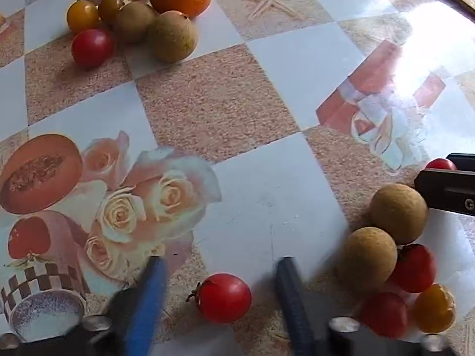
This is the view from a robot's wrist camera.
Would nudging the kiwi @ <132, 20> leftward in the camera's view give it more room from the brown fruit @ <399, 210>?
Yes.
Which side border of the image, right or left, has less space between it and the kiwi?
Left.
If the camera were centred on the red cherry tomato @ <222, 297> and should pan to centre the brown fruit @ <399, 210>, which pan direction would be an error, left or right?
Left.
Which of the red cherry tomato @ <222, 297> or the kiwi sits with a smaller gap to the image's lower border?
The red cherry tomato.
